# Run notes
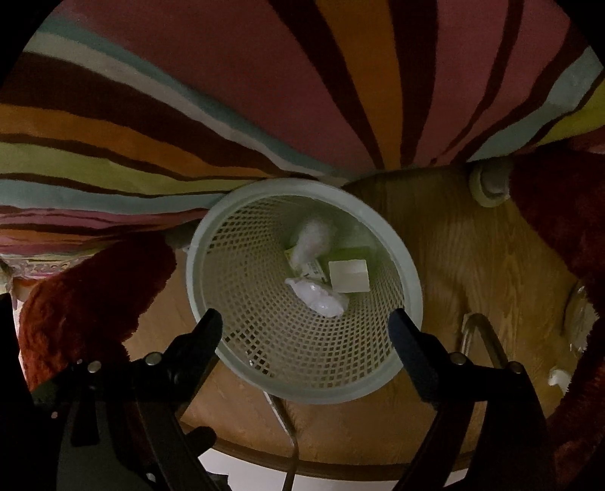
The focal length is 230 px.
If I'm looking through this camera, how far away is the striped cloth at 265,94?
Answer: About 2.6 in.
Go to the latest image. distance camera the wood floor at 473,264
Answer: About 14.4 in.
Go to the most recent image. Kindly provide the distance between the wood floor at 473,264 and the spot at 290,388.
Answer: About 15.4 in.
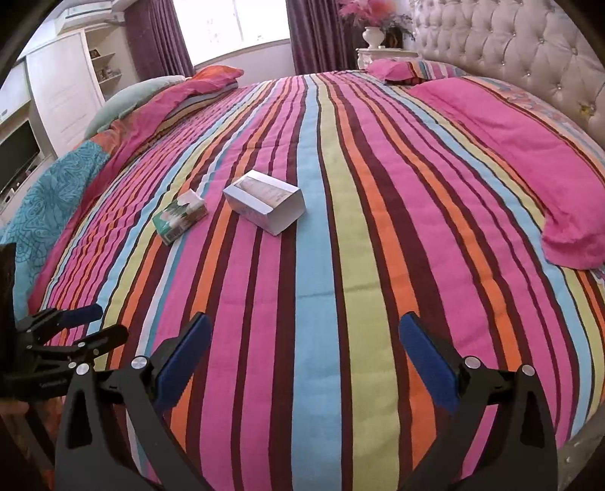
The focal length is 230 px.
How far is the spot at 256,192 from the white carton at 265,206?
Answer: About 1.1 in.
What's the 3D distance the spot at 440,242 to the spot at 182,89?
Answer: About 41.1 in.
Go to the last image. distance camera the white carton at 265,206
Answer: About 8.2 in.
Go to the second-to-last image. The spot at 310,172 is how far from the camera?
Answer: About 6.4 in.
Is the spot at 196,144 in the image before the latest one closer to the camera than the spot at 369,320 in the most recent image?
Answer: Yes.
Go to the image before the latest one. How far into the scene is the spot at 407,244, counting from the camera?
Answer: About 15.6 in.
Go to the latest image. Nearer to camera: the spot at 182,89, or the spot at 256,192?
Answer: The spot at 256,192.
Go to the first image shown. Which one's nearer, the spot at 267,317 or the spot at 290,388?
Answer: The spot at 290,388.
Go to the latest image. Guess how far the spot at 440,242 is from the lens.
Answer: About 7.4 in.
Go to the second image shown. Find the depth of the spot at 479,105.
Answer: About 13.2 in.
